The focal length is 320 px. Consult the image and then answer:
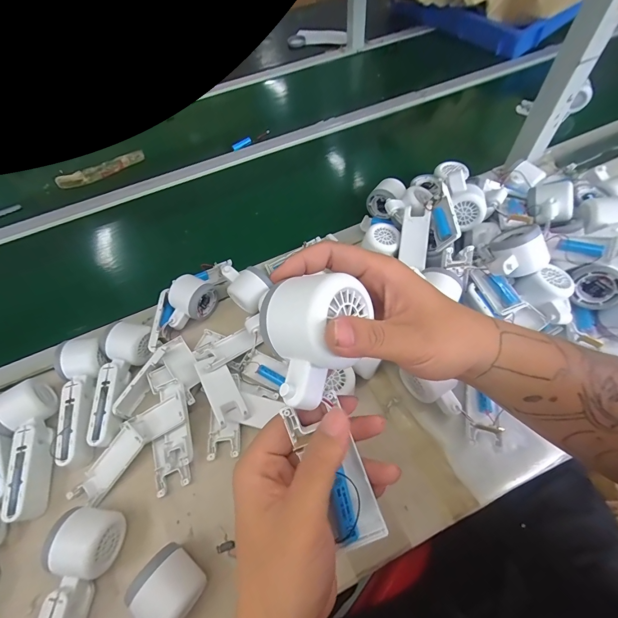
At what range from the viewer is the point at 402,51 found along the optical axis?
1.028 meters

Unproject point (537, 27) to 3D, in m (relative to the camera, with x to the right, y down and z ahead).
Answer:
(0.624, -0.767, 0.864)

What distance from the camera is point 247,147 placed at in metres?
0.742

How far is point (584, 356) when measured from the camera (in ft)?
0.736

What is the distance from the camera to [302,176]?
724mm

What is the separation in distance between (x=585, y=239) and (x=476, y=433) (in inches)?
11.76

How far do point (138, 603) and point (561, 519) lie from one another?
494 mm

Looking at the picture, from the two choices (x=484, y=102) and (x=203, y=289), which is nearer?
(x=203, y=289)

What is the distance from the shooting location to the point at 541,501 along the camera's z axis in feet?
1.404

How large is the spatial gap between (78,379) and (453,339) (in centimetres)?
47.0

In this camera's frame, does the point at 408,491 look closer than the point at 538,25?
Yes

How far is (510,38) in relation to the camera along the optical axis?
32.89 inches

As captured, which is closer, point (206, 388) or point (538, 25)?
point (206, 388)

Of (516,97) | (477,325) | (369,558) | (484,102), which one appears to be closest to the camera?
(477,325)

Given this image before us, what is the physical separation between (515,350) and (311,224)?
59.6 cm

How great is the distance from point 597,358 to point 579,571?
0.285m

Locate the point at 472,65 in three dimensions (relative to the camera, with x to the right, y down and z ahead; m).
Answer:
(0.504, -0.750, 0.975)

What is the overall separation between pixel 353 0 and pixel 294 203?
0.655m

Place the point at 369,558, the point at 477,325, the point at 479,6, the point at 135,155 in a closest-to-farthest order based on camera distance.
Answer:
the point at 477,325
the point at 369,558
the point at 135,155
the point at 479,6

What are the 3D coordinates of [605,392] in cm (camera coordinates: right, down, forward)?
(20.6, 5.8, 22.0)

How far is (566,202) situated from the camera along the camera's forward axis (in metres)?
0.458

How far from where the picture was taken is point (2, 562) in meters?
0.358

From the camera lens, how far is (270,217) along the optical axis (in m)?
0.770
